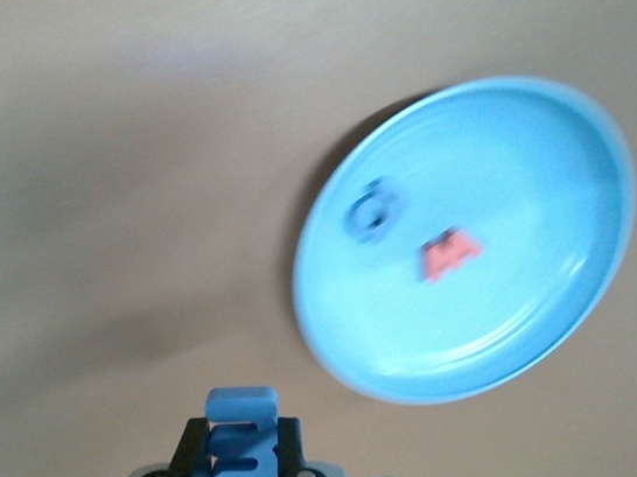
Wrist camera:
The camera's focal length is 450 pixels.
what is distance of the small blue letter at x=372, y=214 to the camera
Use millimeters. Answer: 251 millimeters.
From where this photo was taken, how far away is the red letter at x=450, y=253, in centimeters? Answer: 26.6 centimeters.
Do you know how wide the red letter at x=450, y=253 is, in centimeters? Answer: 2.1 centimeters.
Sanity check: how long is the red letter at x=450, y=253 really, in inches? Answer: 1.3 inches.
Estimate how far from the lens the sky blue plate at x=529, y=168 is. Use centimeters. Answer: 25.4 centimeters.
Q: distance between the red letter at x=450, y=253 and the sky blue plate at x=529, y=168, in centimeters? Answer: 6.3 centimeters.
